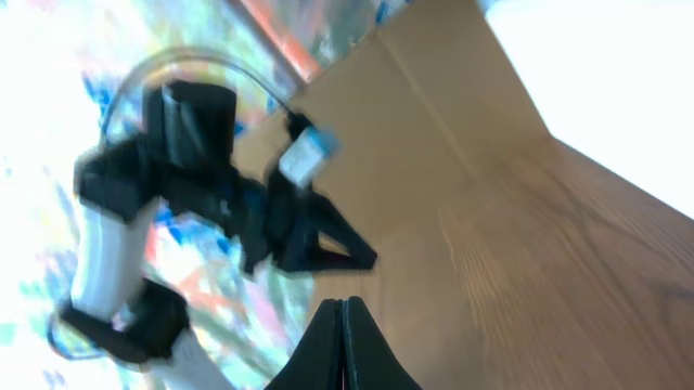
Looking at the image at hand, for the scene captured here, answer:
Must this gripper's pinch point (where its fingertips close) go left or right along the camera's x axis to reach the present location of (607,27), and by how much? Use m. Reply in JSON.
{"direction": "right", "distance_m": 0.318}

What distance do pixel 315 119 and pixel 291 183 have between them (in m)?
0.68

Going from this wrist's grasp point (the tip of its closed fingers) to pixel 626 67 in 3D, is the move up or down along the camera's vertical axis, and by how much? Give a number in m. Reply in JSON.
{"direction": "up", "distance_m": 0.192}

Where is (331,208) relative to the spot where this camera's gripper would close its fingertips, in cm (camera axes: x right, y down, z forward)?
(-1.1, -2.1, 22.2)

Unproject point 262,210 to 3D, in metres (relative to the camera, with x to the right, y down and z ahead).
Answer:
(-0.065, 0.014, 0.282)

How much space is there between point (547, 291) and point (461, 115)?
487mm

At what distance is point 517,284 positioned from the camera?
2.047 feet

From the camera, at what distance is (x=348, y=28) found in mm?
842

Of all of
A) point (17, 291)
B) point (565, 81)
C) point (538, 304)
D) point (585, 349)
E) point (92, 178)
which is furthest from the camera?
point (17, 291)

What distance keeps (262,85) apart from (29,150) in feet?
2.46

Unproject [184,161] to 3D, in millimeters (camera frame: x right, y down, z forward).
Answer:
(-134, -26, 295)

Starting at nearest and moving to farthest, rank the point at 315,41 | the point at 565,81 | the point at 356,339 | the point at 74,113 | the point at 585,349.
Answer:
the point at 356,339
the point at 585,349
the point at 565,81
the point at 315,41
the point at 74,113

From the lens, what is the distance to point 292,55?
2.882ft

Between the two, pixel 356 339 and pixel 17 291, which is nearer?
pixel 356 339

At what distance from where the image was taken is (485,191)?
908 mm

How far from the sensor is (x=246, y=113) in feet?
3.12

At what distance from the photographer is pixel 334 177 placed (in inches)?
39.38

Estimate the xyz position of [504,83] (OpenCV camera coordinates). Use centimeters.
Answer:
(39.5, -26.9, 85.8)

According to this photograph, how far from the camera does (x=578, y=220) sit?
25.38 inches

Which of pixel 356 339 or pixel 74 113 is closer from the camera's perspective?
pixel 356 339

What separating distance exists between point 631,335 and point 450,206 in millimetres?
538

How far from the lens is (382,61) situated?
0.85 metres

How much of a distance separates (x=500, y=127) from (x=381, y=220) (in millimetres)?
413

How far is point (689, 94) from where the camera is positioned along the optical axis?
367 mm

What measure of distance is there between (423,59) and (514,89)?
239 millimetres

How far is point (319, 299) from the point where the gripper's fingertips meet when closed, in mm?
988

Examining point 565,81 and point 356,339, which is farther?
point 565,81
